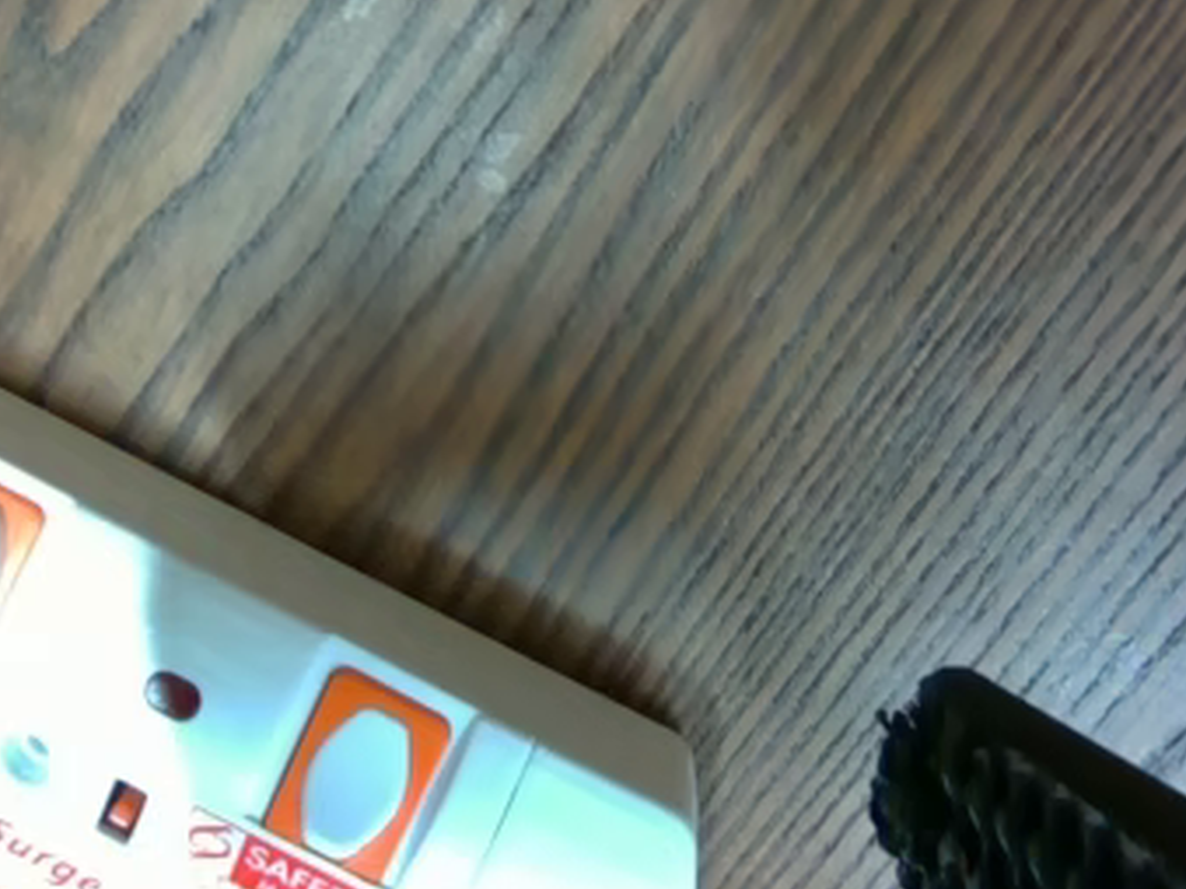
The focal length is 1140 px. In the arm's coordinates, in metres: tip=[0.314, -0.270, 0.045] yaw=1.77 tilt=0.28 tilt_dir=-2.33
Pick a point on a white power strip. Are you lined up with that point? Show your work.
White power strip: pixel (397, 789)
Spot straight below the gripper: (498, 502)
Offset right in the image ≈ -0.008 m
Offset up in the image ≈ -0.026 m
Image right, in the arm's axes = (cos(yaw), sin(yaw)) = (cos(1.77), sin(1.77)) = (-0.198, 0.980)
Image up, in the arm's axes = (-sin(yaw), cos(yaw)) = (-0.980, -0.198)
Move = offset right × image right + offset up × image up = -0.008 × (-0.198, 0.980) + (-0.026) × (-0.980, -0.198) = (0.027, -0.003) m
Target = tip + move = (0.314, -0.270) + (0.027, -0.003) = (0.341, -0.273) m
Distance to move = √(0.027² + (-0.003)²) = 0.027 m
Lined up (within 0.02 m)? 0.027 ≥ 0.02, so no
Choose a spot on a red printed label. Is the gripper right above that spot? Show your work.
Red printed label: pixel (288, 883)
Spot straight below the gripper: (498, 502)
Offset right in the image ≈ -0.021 m
Offset up in the image ≈ -0.038 m
Image right, in the arm's axes = (cos(yaw), sin(yaw)) = (cos(1.77), sin(1.77)) = (-0.198, 0.980)
Image up, in the arm's axes = (-sin(yaw), cos(yaw)) = (-0.980, -0.198)
Move = offset right × image right + offset up × image up = -0.021 × (-0.198, 0.980) + (-0.038) × (-0.980, -0.198) = (0.041, -0.013) m
Target = tip + move = (0.314, -0.270) + (0.041, -0.013) = (0.355, -0.283) m
Distance to move = √(0.041² + (-0.013)²) = 0.043 m
Lined up (within 0.02 m)? 0.043 ≥ 0.02, so no
